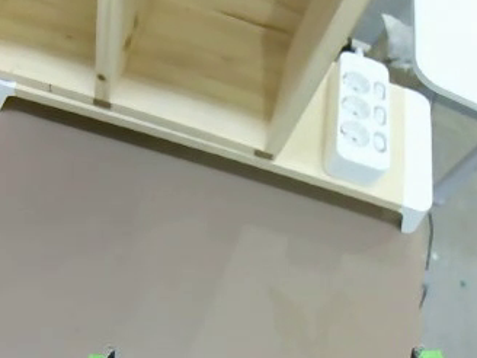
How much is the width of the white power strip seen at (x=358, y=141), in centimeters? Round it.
Maybe 8 centimeters.

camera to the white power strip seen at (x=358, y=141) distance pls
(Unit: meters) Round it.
I'd say 0.59 meters.

